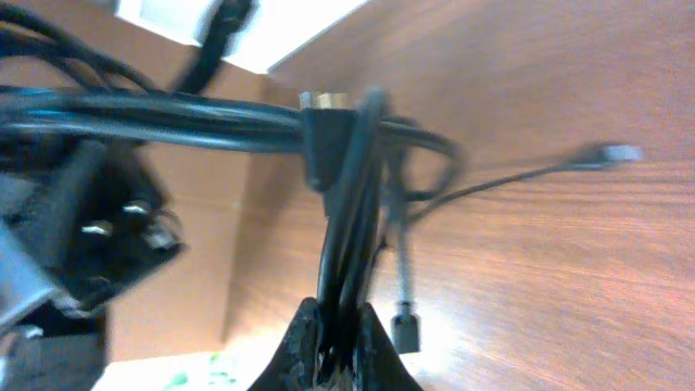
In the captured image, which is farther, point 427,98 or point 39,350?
point 427,98

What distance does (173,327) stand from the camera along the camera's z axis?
0.93 meters

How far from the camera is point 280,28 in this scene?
0.85 meters

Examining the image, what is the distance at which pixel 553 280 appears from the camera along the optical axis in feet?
1.14

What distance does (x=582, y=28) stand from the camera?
0.37 m

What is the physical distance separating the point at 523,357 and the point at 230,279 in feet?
2.74

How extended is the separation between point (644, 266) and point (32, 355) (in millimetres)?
475

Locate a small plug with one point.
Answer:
(404,326)

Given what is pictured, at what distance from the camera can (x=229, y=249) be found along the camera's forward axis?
39.90 inches

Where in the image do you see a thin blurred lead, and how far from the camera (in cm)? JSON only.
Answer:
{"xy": [543, 168], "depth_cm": 37.4}

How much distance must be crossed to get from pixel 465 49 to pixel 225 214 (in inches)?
30.45

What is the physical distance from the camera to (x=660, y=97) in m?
0.31

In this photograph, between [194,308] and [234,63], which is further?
[234,63]

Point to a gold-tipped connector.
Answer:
(326, 101)

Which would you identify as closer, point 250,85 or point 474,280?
point 474,280

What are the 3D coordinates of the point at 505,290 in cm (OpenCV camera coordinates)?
(17.6, 10.6, 38.4)

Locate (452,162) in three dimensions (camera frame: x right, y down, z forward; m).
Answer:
(0.143, -0.042, 0.470)

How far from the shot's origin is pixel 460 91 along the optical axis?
47.9 centimetres

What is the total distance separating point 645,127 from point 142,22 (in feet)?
3.39

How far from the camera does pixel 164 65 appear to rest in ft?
3.00
